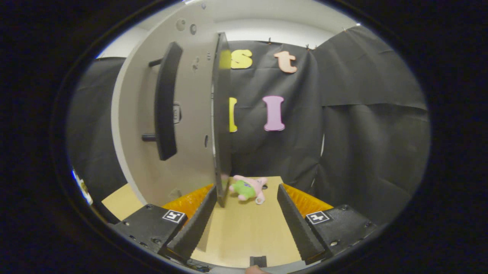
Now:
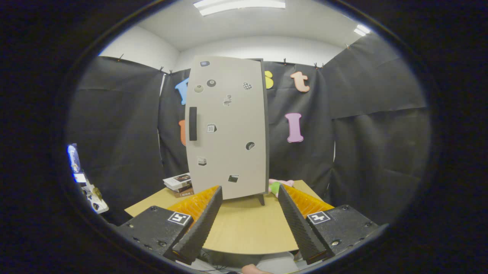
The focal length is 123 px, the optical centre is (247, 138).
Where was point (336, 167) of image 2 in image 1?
[323, 162]
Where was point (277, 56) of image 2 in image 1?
[261, 35]
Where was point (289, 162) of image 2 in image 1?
[266, 154]
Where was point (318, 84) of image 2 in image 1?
[309, 66]
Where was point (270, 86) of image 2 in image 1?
[248, 65]
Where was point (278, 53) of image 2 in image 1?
[263, 33]
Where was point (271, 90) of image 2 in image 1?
[248, 70]
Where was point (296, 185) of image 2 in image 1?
[271, 182]
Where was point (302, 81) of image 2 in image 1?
[289, 61]
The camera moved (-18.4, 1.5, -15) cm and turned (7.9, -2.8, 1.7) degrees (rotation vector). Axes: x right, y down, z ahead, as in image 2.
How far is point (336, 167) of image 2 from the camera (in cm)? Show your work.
Same point in image 1: (323, 162)
Lens distortion: too large to triangulate
Estimated depth ≈ 89.3 cm
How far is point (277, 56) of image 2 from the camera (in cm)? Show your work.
Same point in image 1: (261, 35)
Lens distortion: too large to triangulate
Estimated depth ≈ 108.4 cm
